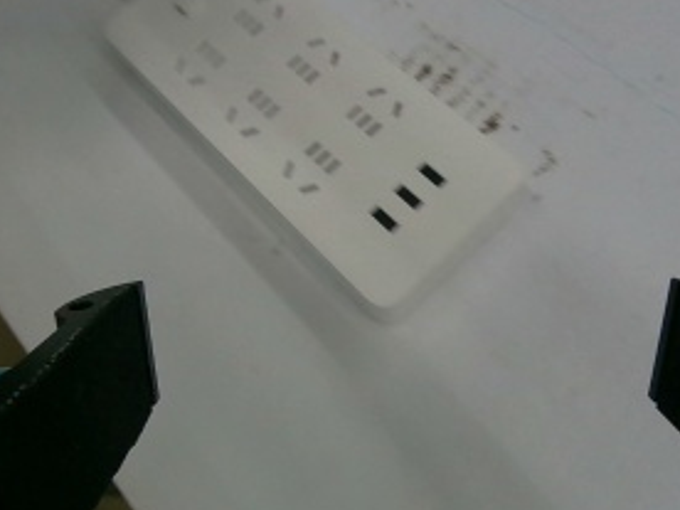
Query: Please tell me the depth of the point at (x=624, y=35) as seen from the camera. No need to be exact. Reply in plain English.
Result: The point at (x=624, y=35) sits about 268 mm away.
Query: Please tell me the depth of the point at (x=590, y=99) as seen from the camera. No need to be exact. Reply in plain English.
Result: The point at (x=590, y=99) sits about 259 mm away.
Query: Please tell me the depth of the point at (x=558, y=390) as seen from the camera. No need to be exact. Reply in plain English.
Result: The point at (x=558, y=390) sits about 218 mm away.
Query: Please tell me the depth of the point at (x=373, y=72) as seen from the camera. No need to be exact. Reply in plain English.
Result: The point at (x=373, y=72) sits about 247 mm away.
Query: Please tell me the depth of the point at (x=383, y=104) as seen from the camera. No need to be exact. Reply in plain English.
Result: The point at (x=383, y=104) sits about 240 mm away.
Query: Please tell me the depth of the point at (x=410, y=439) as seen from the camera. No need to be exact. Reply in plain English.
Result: The point at (x=410, y=439) sits about 219 mm away.
